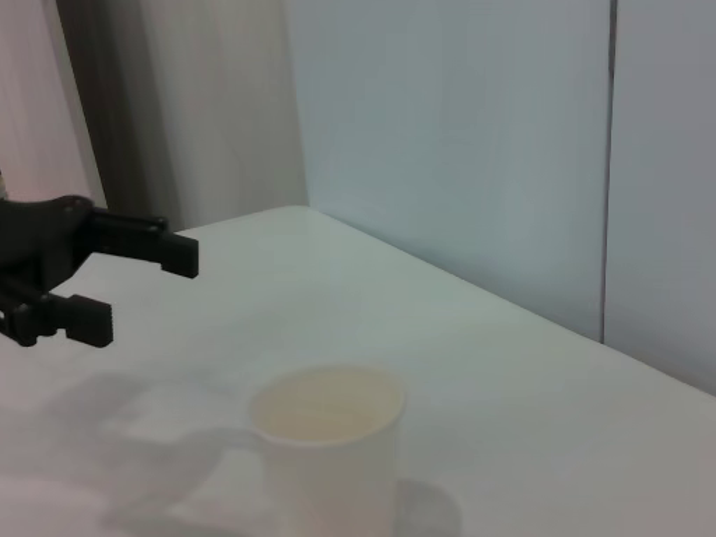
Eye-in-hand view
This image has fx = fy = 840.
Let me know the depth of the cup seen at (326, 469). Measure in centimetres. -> around 36.8 centimetres
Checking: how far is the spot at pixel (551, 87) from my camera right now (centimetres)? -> around 55.7 centimetres
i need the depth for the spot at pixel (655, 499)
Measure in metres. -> around 0.427 metres
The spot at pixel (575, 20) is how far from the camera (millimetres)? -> around 525 millimetres
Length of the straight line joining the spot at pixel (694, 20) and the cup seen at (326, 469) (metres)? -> around 0.308 metres
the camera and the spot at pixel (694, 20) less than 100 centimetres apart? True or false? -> true
